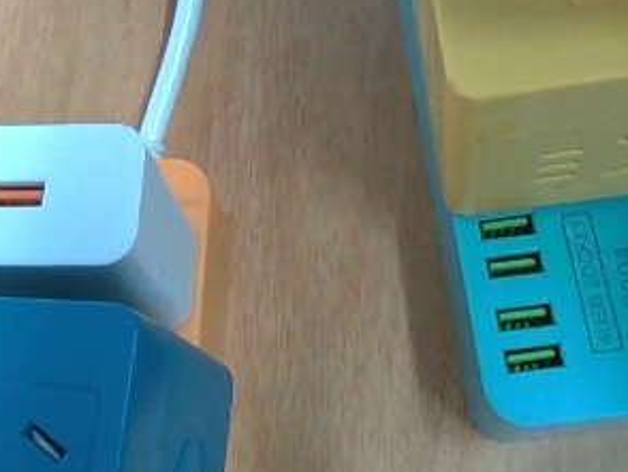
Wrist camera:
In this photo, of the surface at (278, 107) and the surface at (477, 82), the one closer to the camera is the surface at (477, 82).
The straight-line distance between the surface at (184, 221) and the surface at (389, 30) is 99 millimeters.
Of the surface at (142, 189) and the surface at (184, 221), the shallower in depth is the surface at (142, 189).
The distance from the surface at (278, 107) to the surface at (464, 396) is 97 millimeters.
